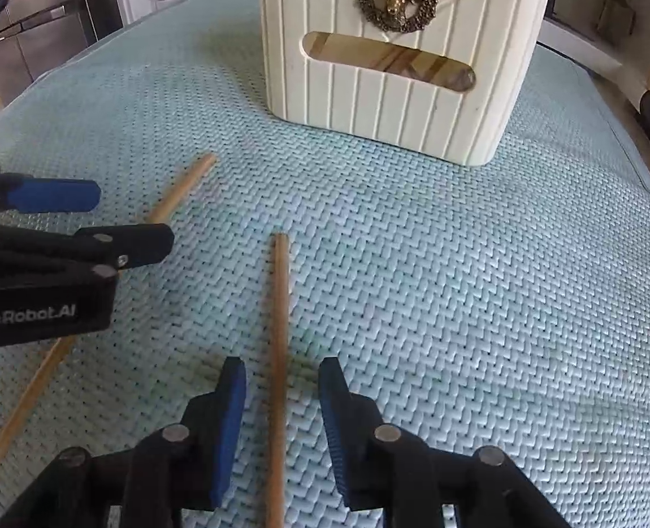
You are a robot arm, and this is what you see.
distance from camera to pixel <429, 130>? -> About 19.2 cm
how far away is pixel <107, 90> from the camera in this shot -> About 25.7 cm
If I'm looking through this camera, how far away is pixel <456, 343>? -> About 13.8 cm
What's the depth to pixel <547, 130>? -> About 25.4 cm
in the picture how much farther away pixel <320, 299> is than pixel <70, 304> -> About 7.0 cm
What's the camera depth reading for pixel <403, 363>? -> About 13.2 cm
